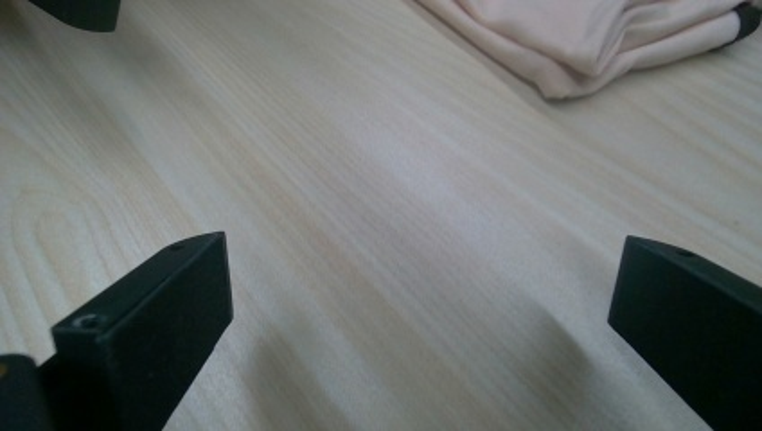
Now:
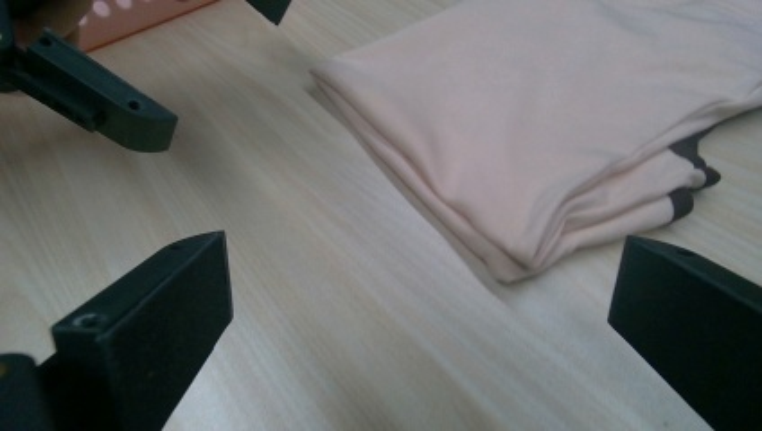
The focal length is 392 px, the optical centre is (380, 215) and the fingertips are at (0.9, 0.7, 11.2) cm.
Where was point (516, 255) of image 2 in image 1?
[575, 63]
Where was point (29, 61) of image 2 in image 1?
out of view
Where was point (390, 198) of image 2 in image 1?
[421, 31]
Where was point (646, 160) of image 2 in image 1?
out of view
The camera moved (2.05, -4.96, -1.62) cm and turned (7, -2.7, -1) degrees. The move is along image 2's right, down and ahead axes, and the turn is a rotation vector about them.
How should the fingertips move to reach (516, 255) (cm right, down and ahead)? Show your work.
Same point in image 1: (575, 63)
Lens distortion: small
Without the rotation = (575, 63) rotated by (-7, 2.7, 1) degrees = (593, 116)
Parallax in y = 116 − 255 = -139 px
Pixels from centre = 116 − 215 = -99 px
Depth = (focal length × move down − pixels from centre × move ahead) ÷ parallax = (392 × (-4.96) − (-99) × (-1.62)) ÷ (-139) = (-1944.32 − 160.38) ÷ (-139) = -2104.7 ÷ (-139) = 15.1 cm
Right of the camera = (x − centre x) × depth ÷ focal length = (516 − 380) × 15.1 ÷ 392 = 5.2 cm
Down from the camera = (y − centre y) × depth ÷ focal length = (255 − 215) × 15.1 ÷ 392 = 1.5 cm
Offset = (right, down, depth) − fingertips = (5.2, 1.5, 15.1) − (0.9, 0.7, 11.2) = (4.3, 0.8, 3.9) cm
Between the fingers? no
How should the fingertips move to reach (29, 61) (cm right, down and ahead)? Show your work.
Same point in image 1: out of view, so can't triangulate
Depth by eye ≈ 11.4 cm
Right of the camera = (x − centre x) × depth ÷ focal length = (29 − 380) × 11.4 ÷ 392 = -10.2 cm
Down from the camera = (y − centre y) × depth ÷ focal length = (61 − 215) × 11.4 ÷ 392 = -4.5 cm
Offset = (right, down, depth) − fingertips = (-10.2, -4.5, 11.4) − (0.9, 0.7, 11.2) = (-11.1, -5.2, 0.2) cm
Between the fingers? no
